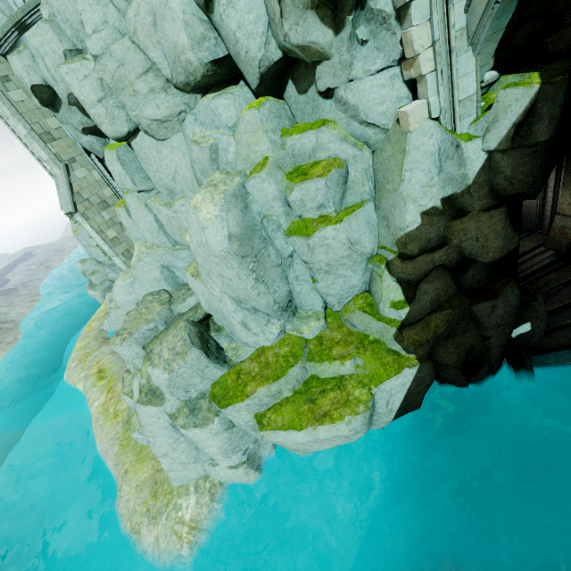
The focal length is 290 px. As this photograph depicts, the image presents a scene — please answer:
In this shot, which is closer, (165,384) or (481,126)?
(481,126)

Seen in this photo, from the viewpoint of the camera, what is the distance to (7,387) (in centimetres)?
2622

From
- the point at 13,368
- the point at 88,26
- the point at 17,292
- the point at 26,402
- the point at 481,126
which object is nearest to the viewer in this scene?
the point at 481,126

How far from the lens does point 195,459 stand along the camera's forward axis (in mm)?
9914

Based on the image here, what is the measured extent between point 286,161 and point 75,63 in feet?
25.2

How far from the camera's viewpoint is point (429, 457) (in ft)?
28.9

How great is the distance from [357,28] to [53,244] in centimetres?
7978

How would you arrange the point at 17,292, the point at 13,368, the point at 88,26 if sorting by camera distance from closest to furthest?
the point at 88,26 → the point at 13,368 → the point at 17,292

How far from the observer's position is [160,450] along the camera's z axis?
9625mm

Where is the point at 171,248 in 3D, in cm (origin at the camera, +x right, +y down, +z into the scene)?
(-537, -175, 1348)

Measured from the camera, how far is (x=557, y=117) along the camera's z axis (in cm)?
539

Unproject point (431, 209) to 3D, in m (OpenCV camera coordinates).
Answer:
(3.64, -1.90, 7.12)

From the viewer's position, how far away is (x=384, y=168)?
7.38 meters

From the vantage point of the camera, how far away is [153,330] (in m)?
11.5

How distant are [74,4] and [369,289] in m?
12.5

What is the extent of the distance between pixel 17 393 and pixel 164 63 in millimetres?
31376

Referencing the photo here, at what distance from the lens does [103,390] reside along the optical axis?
1666 cm

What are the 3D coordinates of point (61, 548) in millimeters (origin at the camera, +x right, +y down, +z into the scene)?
(-9167, 10735, 11664)

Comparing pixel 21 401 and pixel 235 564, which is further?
pixel 21 401

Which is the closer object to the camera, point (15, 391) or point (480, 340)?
point (480, 340)

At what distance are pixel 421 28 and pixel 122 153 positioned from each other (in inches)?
445

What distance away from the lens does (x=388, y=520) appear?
26.1ft

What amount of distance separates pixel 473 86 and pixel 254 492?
42.9ft
